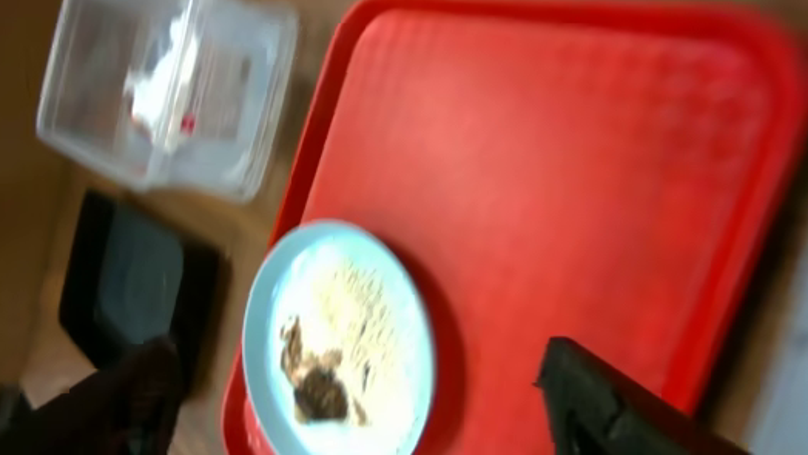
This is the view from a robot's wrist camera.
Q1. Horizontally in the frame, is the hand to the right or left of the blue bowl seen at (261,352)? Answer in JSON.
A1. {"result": "right"}

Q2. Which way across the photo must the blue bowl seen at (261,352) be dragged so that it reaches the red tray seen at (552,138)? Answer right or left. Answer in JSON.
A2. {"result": "right"}

